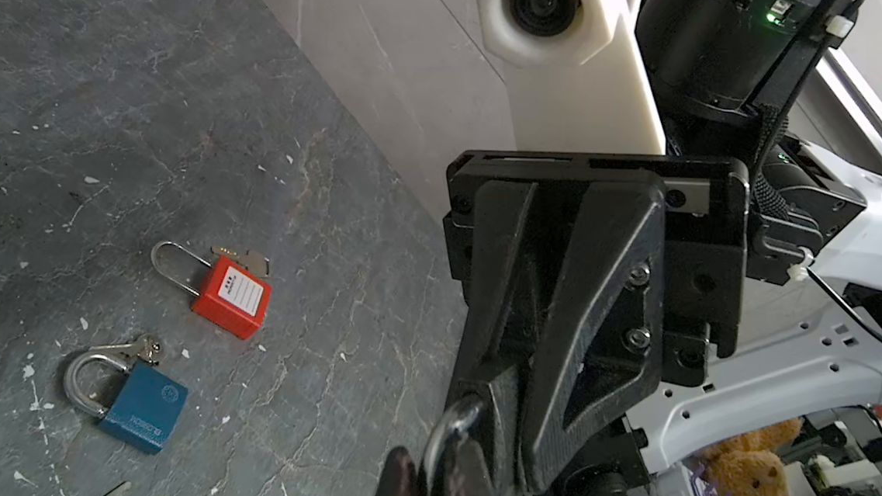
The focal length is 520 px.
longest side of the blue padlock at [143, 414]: 63 mm
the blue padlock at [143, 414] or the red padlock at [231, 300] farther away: the red padlock
